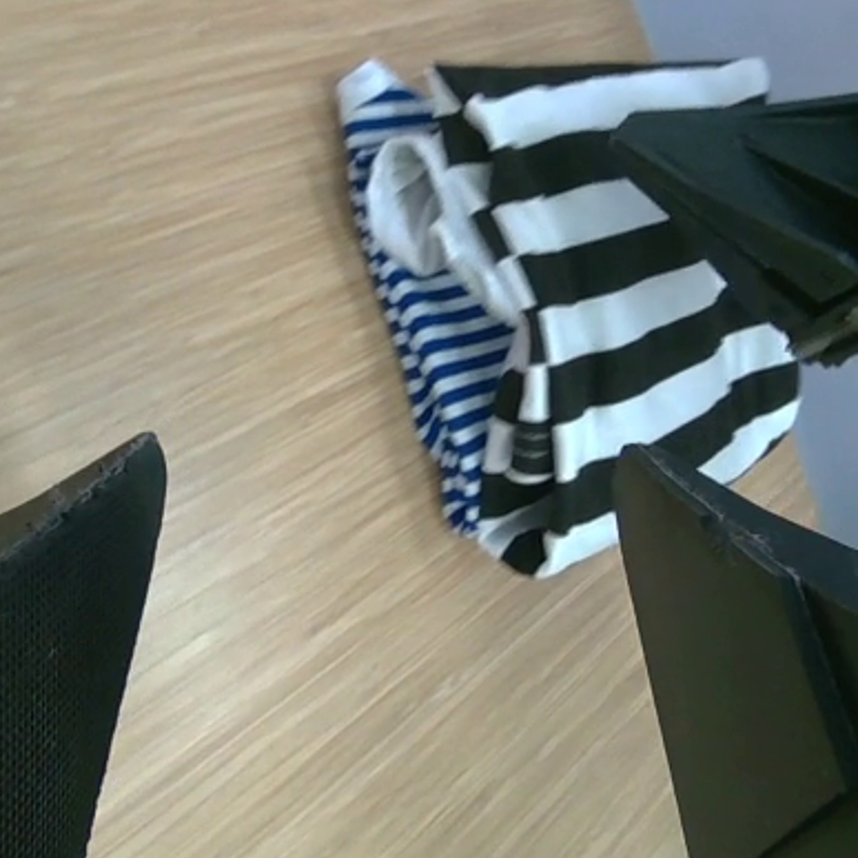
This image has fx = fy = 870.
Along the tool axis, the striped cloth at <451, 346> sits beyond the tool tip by 12.9cm.
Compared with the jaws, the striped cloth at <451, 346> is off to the right.
